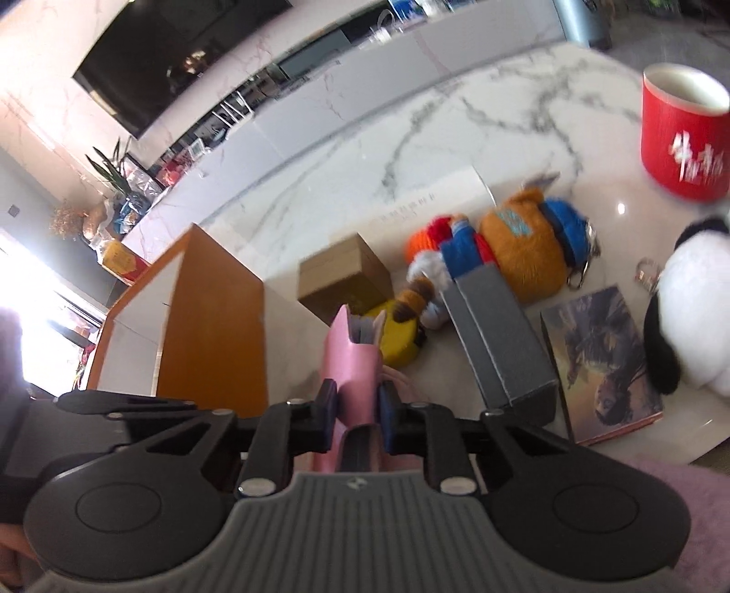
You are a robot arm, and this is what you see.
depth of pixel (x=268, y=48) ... 1.394 metres.
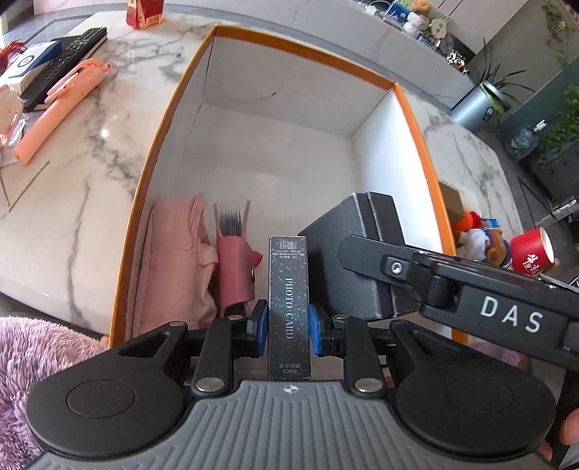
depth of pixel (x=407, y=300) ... 0.132 metres.
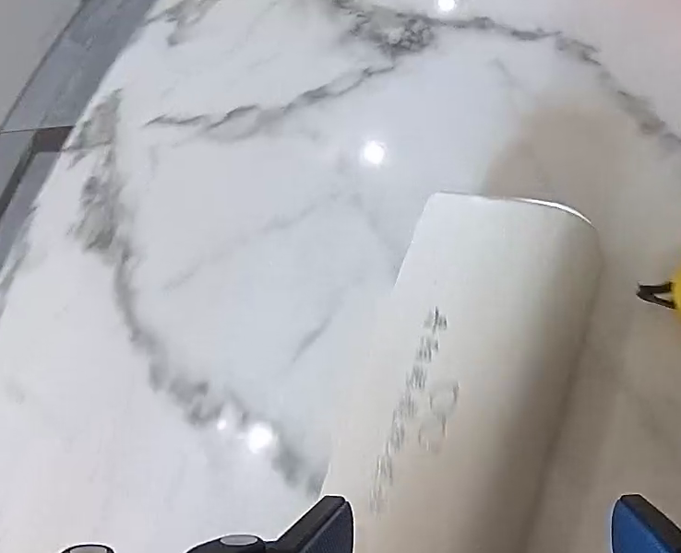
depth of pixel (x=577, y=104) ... 0.263 metres.
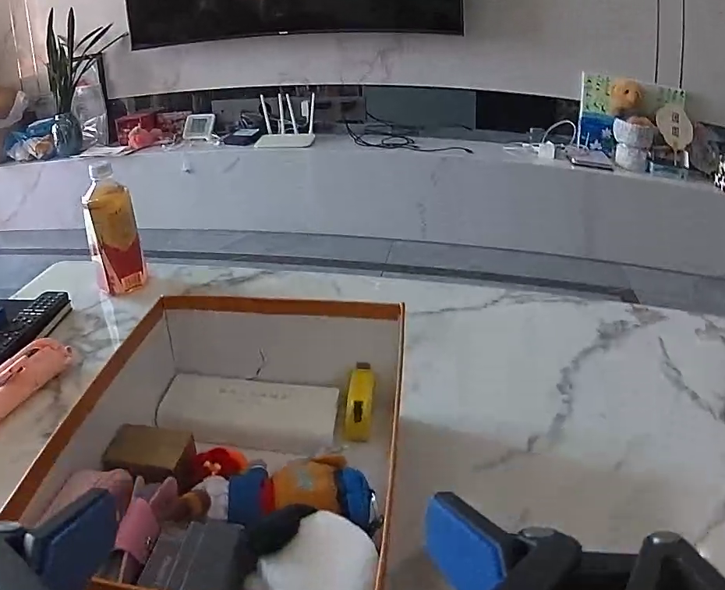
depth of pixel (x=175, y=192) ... 2.062 metres.
